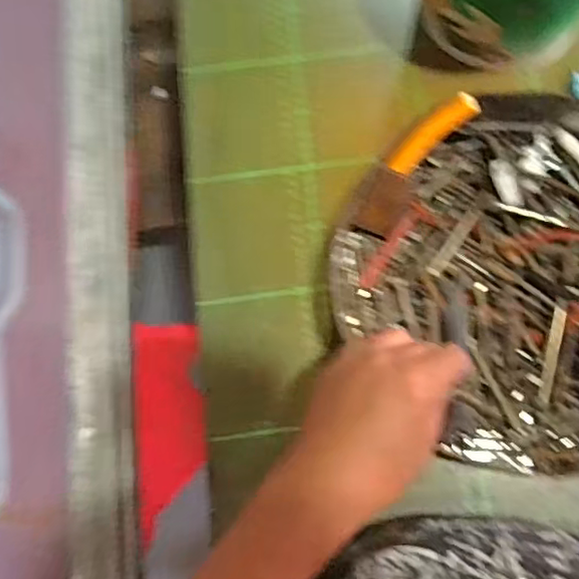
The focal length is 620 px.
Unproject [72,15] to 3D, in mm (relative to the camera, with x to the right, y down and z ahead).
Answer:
(-177, -228, 517)

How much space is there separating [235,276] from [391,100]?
0.655 ft

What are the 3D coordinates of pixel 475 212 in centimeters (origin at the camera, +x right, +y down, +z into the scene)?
(14.5, -6.1, 46.1)

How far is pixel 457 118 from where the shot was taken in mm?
424

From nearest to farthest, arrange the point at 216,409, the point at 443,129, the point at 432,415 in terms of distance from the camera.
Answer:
1. the point at 432,415
2. the point at 443,129
3. the point at 216,409

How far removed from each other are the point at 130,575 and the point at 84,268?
0.694 ft

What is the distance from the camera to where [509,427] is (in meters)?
0.439

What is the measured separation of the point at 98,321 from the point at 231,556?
0.203m

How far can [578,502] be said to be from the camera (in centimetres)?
45.0

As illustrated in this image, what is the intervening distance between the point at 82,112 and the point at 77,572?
33.2cm

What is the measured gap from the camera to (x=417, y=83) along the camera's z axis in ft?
1.669

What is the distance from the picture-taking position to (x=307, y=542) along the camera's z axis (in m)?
0.337

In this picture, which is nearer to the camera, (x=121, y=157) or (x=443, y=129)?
(x=443, y=129)

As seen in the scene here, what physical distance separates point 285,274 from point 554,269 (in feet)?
0.685

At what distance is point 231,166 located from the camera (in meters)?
0.516

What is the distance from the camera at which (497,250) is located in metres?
0.451

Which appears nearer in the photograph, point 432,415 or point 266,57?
point 432,415

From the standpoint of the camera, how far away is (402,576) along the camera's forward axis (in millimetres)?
347

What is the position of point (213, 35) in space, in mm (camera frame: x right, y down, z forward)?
(-66, -223, 531)

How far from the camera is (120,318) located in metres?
0.475

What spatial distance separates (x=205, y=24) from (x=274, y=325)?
0.885 feet

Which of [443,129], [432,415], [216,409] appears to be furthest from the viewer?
[216,409]
